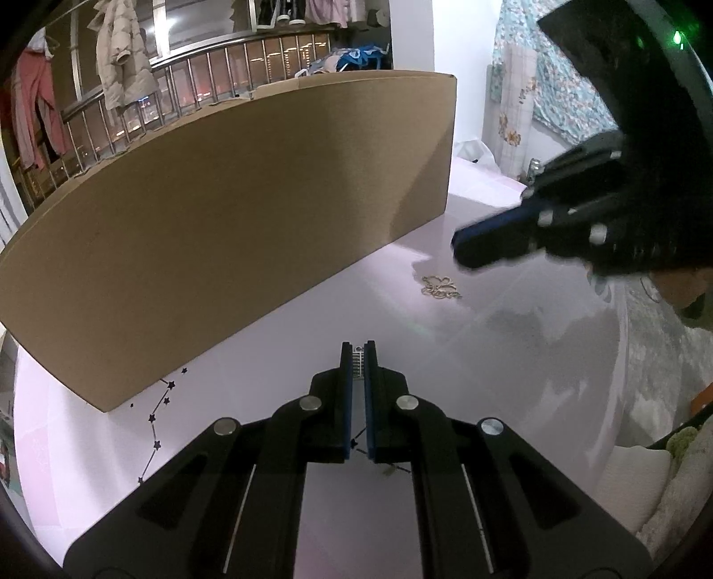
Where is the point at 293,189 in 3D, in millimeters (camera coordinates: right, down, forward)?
(-30, -43, 117)

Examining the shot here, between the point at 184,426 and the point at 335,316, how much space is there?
0.105 m

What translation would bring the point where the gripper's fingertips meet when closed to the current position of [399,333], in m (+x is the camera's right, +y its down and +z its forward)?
(0.022, -0.009, 0.010)

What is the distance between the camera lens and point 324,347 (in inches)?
5.41

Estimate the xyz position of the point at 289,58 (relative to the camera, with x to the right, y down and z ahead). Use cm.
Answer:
(-56.6, -185.7, 161.3)

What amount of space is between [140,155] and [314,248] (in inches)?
3.99

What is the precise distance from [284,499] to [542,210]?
0.452ft

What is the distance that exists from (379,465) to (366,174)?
0.141m

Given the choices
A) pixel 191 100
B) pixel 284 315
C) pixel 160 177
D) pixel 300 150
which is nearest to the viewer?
pixel 160 177

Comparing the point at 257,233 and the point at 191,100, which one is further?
the point at 191,100

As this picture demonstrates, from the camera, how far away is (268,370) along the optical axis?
129 millimetres

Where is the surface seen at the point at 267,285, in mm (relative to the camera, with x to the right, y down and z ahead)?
(-49, 0, 141)

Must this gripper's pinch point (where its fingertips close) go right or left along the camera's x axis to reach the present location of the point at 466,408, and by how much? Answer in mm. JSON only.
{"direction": "right", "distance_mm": 50}

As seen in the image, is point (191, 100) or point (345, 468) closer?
point (345, 468)

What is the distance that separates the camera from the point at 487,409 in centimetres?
10.7

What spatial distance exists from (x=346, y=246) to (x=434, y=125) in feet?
0.321

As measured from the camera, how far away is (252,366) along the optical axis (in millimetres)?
130

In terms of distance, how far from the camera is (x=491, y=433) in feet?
0.200

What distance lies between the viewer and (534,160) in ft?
3.827

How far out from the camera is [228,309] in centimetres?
13.3

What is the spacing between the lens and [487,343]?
13.1cm

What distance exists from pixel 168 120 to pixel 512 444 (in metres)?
2.354

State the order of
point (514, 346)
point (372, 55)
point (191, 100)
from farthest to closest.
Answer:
1. point (191, 100)
2. point (372, 55)
3. point (514, 346)

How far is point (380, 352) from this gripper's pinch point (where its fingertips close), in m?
0.012

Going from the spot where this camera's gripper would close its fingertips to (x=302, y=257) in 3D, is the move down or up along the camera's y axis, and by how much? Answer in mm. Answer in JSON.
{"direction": "up", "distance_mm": 50}

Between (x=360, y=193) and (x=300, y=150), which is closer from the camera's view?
(x=300, y=150)

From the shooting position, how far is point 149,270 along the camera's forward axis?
91 mm
